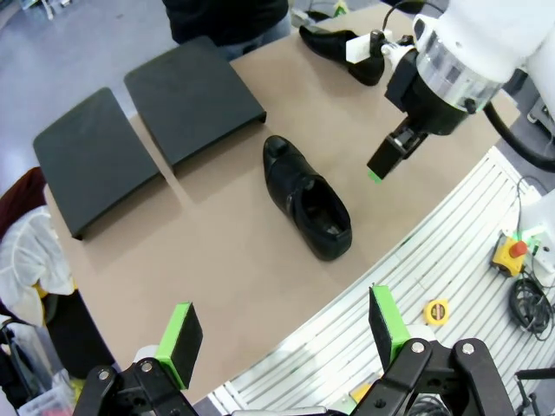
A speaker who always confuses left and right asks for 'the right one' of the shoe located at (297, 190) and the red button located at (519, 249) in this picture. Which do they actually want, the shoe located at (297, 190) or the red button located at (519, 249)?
the shoe

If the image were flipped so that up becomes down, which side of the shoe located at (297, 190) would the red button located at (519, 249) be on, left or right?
right

